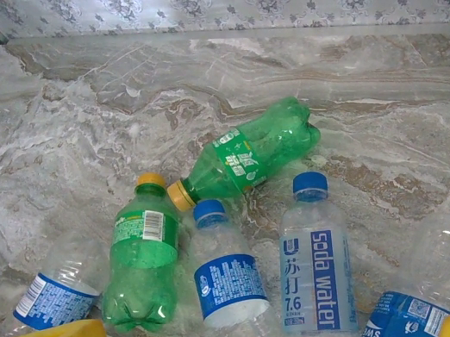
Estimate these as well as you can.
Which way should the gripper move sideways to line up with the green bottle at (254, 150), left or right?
Left

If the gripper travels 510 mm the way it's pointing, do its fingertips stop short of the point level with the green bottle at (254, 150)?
No

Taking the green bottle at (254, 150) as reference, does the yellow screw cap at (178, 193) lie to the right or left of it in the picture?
Left

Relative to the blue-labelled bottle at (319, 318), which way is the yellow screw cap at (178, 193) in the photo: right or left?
Left

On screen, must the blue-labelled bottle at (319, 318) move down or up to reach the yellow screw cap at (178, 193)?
Up

